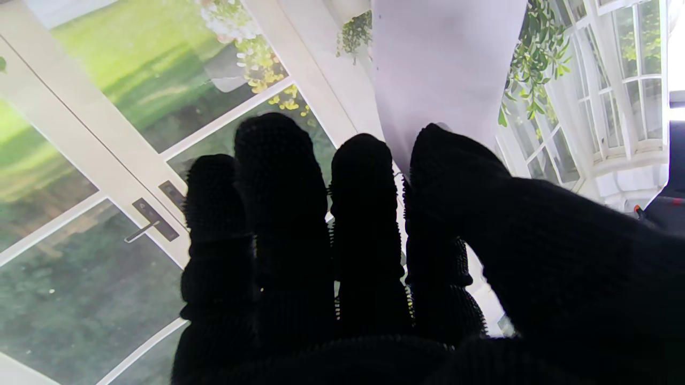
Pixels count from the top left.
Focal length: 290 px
point column 63, row 145 distance from lens ... 0.352 m
point column 28, row 216 distance from lens ... 0.353 m
point column 83, row 299 distance from lens ... 0.397 m
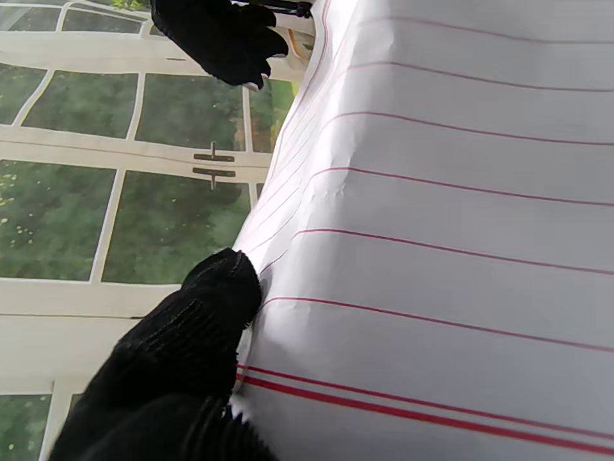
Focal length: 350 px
point column 90, row 160 distance from lens ... 0.523 m
point column 240, row 216 distance from lens ... 0.539 m
point column 15, row 168 distance from lens ... 0.476 m
